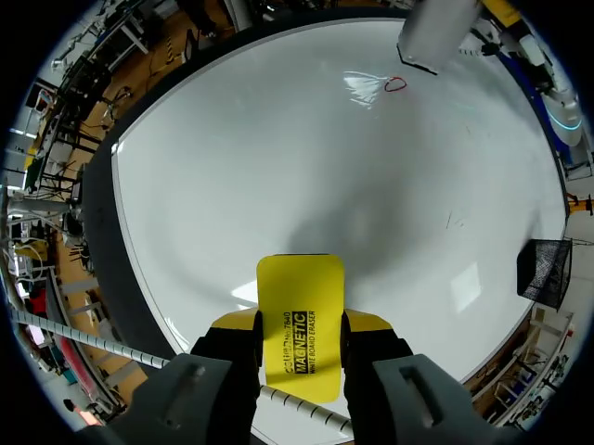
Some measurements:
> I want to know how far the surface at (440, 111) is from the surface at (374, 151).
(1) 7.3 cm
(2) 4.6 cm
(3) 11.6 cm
3
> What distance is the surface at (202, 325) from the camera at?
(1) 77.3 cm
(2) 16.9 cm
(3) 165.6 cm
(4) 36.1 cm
2
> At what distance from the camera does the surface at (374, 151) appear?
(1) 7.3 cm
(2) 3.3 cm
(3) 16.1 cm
3
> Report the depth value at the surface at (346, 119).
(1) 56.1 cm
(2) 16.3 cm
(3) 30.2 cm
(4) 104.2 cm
2
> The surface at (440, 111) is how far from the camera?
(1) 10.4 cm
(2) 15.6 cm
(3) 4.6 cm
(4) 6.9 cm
2
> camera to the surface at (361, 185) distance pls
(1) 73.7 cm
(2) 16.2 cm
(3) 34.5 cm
2
